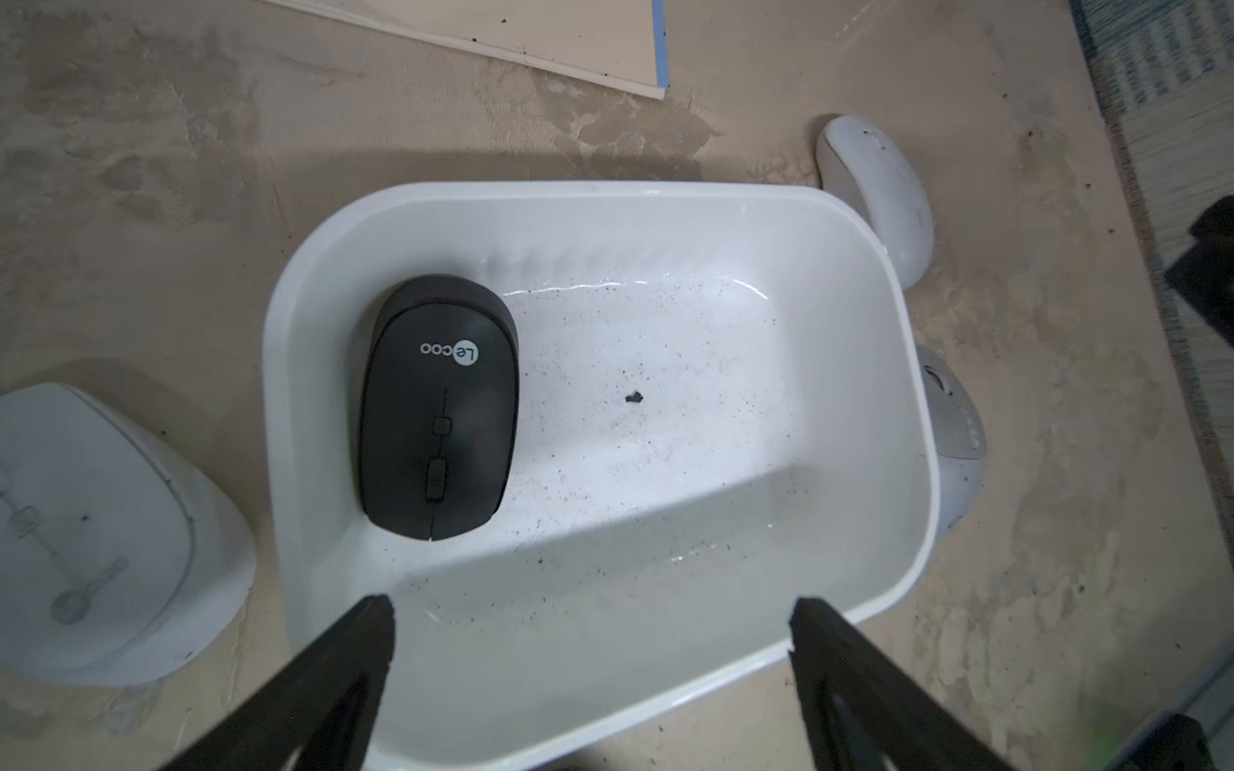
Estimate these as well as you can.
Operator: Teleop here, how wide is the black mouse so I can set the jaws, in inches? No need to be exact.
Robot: That'd be about 2 inches.
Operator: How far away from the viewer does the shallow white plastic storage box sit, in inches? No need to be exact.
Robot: Close to 9 inches.
